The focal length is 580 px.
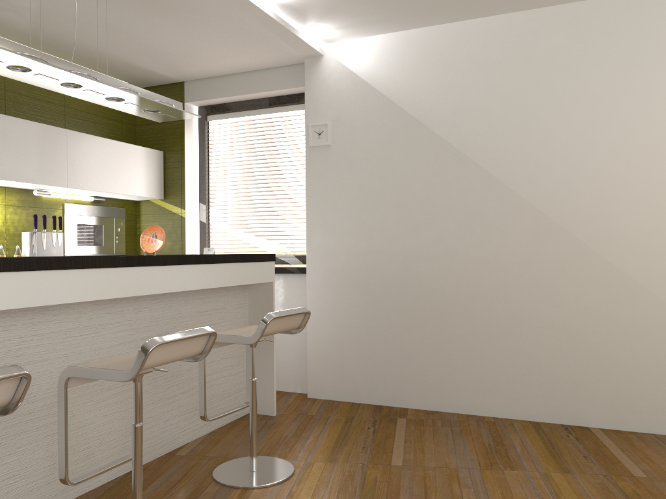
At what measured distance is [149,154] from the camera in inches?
198

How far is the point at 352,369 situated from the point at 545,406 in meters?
1.38

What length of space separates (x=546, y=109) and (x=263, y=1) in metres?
1.97

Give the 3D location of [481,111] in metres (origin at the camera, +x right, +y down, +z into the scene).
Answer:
(1.03, -0.95, 3.98)

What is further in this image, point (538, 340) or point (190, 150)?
point (190, 150)

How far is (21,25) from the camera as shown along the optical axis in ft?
12.6

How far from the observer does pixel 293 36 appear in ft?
13.4

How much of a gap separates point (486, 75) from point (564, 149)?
0.74 metres

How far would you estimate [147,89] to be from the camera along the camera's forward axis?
17.4ft

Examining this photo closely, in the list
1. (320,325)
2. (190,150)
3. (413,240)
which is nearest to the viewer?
(413,240)

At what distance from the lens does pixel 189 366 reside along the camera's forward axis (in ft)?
11.5

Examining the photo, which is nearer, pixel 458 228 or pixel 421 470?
pixel 421 470

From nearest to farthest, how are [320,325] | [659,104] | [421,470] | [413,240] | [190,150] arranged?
[421,470] → [659,104] → [413,240] → [320,325] → [190,150]

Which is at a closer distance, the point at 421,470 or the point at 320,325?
the point at 421,470

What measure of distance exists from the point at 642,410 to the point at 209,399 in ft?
8.91

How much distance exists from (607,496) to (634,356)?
4.00ft

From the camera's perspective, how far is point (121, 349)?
2983 mm

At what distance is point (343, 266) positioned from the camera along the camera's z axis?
173 inches

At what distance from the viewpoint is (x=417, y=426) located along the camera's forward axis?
12.3 ft

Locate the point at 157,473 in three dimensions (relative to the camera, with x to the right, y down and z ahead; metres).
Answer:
(-0.91, 1.17, 3.00)

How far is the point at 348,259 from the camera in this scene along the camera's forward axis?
4381 mm

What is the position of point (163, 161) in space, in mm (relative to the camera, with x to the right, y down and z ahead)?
(-1534, -798, 5221)

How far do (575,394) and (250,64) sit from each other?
3.44 meters
